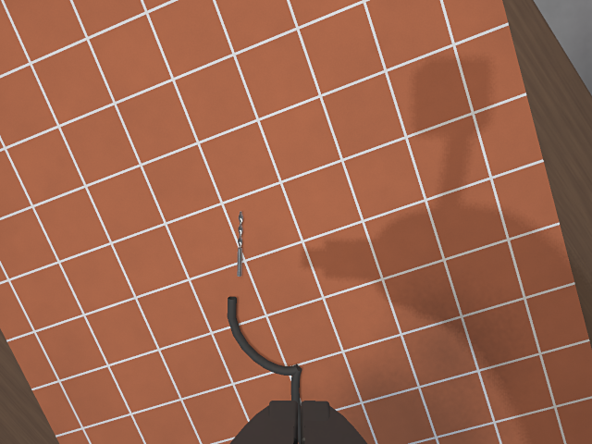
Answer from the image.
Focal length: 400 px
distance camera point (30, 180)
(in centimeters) around 30.2 centimeters
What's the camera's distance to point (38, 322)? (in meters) around 0.324 meters
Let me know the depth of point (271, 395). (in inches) around 12.7 inches
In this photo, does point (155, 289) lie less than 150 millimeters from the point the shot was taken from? no
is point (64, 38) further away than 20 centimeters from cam yes
